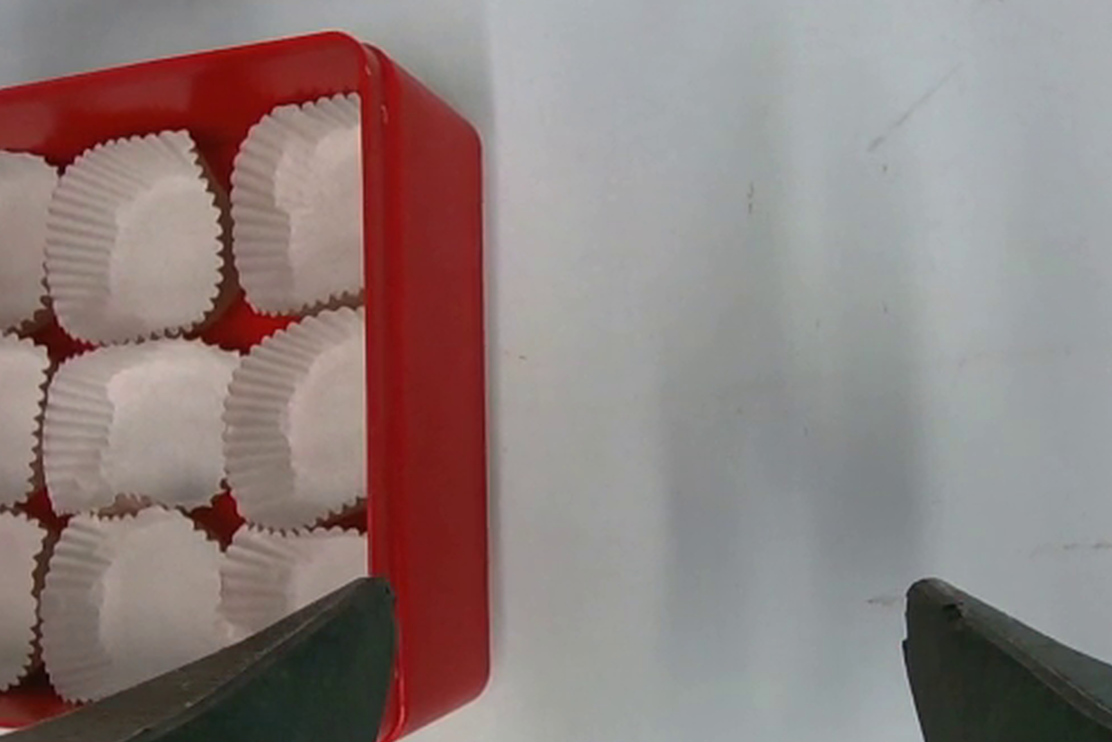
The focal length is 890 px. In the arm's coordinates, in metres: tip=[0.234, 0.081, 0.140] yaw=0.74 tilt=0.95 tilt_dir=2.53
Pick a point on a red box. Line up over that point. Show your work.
Red box: pixel (420, 147)
Where the gripper would land: (769, 565)
Offset right in the picture ≈ -0.092 m
Offset up in the picture ≈ 0.122 m
Picture right, in the arm's axes = (cos(yaw), sin(yaw)) = (cos(0.74), sin(0.74)) = (0.738, 0.674)
Picture up, in the arm's axes = (-sin(yaw), cos(yaw)) = (-0.674, 0.738)
Move = offset right × picture right + offset up × picture up = -0.092 × (0.738, 0.674) + 0.122 × (-0.674, 0.738) = (-0.150, 0.028) m
Target = tip + move = (0.234, 0.081) + (-0.150, 0.028) = (0.084, 0.109) m
Distance to move = √((-0.150)² + 0.028²) = 0.153 m
Lined up already (within 0.02 m)? 0.153 ≥ 0.02, so no
